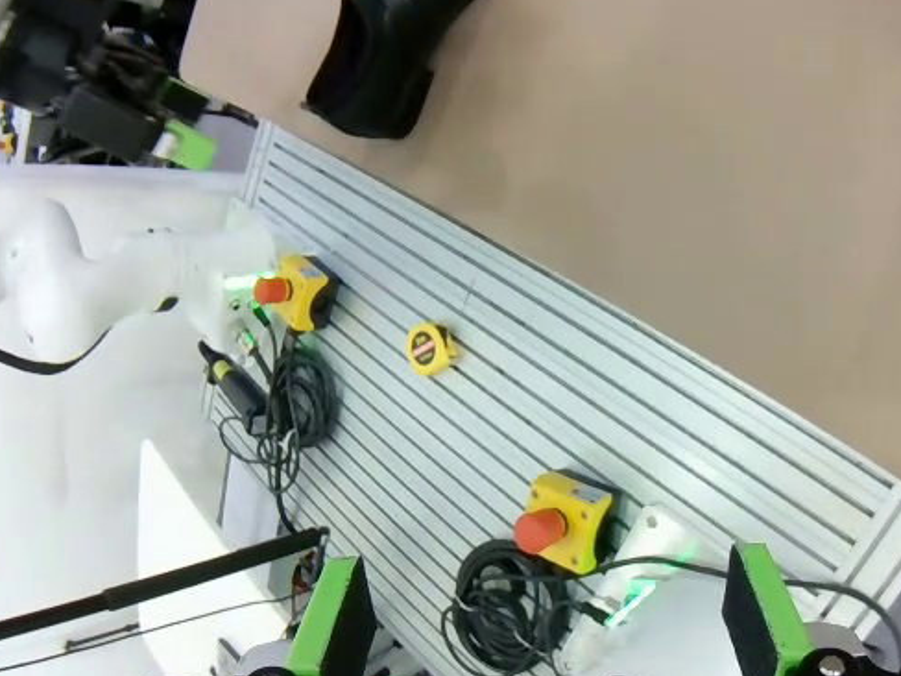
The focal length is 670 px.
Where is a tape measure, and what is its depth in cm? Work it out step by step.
Location: (432, 351)
Edges: (418, 325), (440, 370)
Size in pixels = sqrt((440 - 418)^2 + (370 - 325)^2) = 50 px
True size: about 6.0 cm
Depth = focal length * true size / size in pixels = 670 * 6.0 / 50 = 80.4 cm
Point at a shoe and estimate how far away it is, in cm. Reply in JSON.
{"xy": [372, 84], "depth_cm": 50.6}
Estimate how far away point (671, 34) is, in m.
0.427
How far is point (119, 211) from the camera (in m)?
1.675
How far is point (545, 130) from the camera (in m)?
0.498
